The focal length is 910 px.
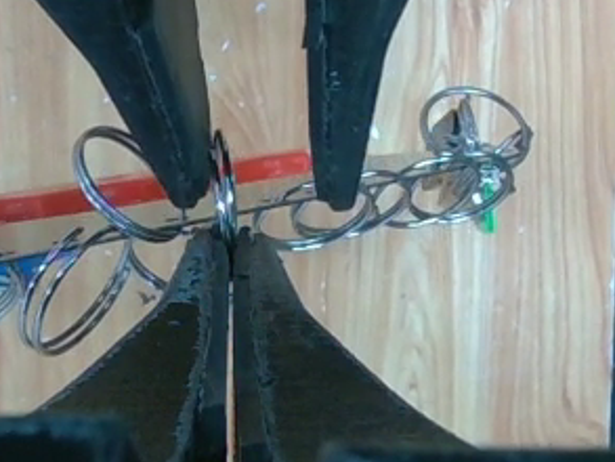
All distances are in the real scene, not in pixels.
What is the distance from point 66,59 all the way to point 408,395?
20.1 cm

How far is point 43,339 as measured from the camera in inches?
15.20

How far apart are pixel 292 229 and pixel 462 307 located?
0.08 meters

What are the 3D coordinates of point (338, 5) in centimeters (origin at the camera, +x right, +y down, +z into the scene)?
(0.3, -2.5, 10.1)

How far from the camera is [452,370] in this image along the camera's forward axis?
0.39 metres

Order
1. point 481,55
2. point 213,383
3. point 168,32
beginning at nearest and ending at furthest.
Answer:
point 213,383, point 168,32, point 481,55

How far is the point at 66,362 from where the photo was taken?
392mm

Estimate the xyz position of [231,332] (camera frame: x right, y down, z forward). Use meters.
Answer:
(-0.009, 0.011, 0.103)

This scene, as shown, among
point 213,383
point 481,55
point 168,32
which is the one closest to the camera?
point 213,383

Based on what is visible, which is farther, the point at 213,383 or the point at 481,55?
the point at 481,55

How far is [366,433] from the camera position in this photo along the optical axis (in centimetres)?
7.6

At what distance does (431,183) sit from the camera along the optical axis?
1.226 ft

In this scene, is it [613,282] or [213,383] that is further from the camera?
[613,282]

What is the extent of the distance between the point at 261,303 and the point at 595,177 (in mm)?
294

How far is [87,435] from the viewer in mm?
35

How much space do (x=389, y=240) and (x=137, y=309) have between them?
11.1 centimetres

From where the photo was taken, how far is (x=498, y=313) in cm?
38.5

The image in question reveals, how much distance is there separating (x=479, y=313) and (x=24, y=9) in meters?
0.23

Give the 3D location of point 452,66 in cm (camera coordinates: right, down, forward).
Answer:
(5.8, -6.7, 37.0)

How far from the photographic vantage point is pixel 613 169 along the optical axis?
0.38 m

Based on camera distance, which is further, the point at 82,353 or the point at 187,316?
the point at 82,353

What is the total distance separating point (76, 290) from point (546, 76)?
0.21 meters

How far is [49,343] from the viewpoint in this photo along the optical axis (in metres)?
0.39
